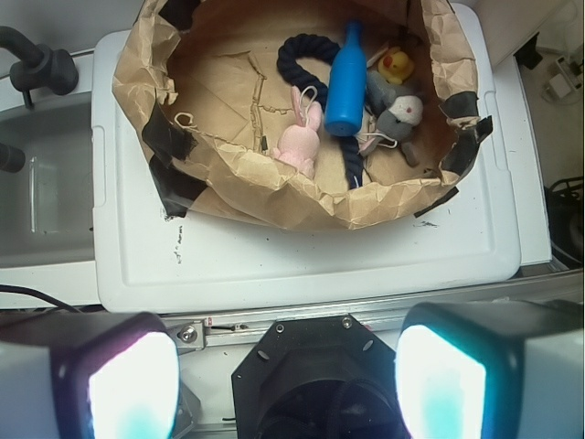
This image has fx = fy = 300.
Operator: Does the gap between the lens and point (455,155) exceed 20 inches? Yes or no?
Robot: No
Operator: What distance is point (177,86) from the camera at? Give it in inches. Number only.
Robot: 11.7
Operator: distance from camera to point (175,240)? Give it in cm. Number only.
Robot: 28.8
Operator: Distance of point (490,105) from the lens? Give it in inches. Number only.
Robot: 11.5
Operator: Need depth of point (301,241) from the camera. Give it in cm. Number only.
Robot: 28.5
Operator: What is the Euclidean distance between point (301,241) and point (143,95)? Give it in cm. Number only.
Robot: 17.6
